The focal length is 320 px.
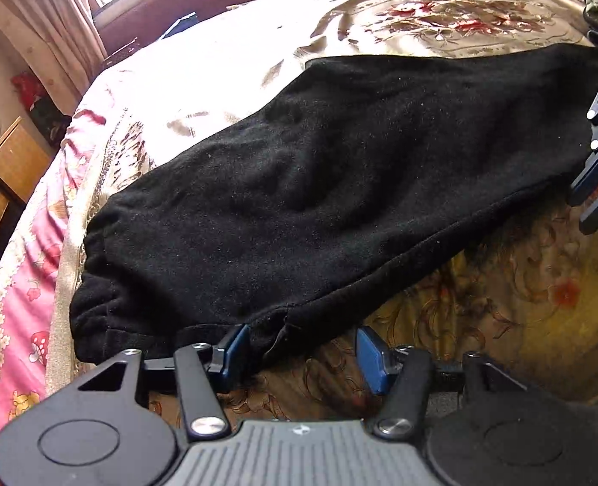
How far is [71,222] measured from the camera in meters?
0.351

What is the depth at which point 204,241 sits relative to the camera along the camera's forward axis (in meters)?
0.229

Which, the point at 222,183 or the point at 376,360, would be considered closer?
the point at 376,360

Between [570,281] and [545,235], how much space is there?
0.119 ft

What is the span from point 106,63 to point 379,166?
2.059 metres

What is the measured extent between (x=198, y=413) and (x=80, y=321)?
19.3 cm

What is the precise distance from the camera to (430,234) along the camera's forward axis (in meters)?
0.181

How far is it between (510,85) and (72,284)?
0.481 metres

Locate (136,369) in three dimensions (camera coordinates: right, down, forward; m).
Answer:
(-0.047, 0.036, 0.078)

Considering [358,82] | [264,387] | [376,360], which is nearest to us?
[376,360]

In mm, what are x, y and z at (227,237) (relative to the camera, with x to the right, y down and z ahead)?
(-52, -4, 227)

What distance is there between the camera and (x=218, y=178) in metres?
0.263

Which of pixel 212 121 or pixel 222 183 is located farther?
pixel 212 121

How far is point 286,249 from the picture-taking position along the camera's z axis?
0.209m

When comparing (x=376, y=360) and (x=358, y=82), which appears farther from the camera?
(x=358, y=82)

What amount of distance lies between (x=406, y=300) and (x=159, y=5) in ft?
7.635

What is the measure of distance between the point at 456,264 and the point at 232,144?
0.711ft

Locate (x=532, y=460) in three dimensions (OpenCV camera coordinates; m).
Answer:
(0.047, 0.043, 0.039)

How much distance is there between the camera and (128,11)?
4.902ft

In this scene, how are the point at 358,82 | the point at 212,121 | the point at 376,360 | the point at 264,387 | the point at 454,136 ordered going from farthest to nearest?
the point at 212,121 → the point at 358,82 → the point at 454,136 → the point at 264,387 → the point at 376,360

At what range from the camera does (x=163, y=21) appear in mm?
1578

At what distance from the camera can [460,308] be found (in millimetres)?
173

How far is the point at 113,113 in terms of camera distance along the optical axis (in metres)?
0.571
